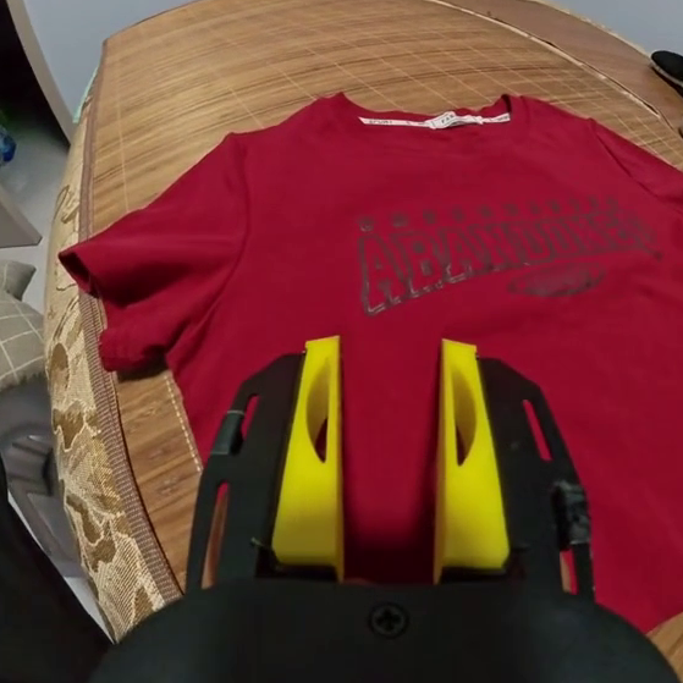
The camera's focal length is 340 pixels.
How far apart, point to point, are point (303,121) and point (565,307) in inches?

10.7 inches

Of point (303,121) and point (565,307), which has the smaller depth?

point (565,307)

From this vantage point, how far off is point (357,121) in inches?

11.4 inches

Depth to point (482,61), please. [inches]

15.7 inches

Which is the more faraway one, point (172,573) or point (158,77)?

point (158,77)

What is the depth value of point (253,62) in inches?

15.9 inches

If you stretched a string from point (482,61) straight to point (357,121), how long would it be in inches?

12.5 inches

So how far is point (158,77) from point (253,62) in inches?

6.5 inches

